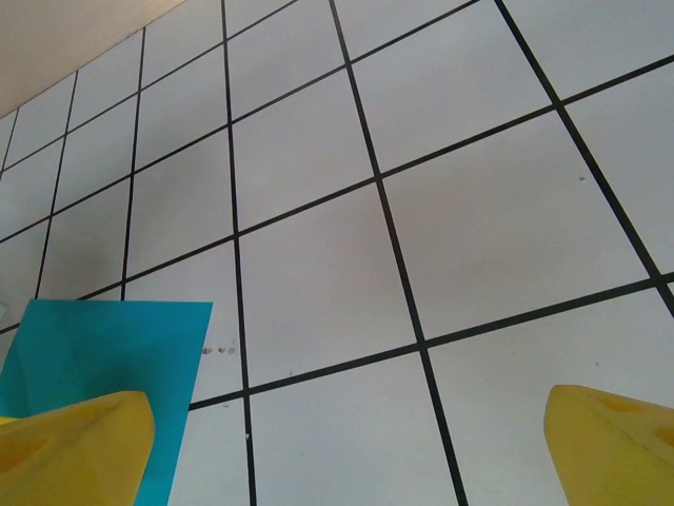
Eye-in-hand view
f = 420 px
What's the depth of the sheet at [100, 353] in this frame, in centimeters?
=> 28.3 cm
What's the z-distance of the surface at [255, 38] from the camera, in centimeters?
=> 34.4 cm
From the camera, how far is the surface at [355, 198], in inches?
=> 9.6 in
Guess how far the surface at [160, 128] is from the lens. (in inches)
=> 13.9 in
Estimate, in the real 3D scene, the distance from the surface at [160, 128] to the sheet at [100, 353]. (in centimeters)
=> 19.0 cm
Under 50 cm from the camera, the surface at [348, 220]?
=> yes
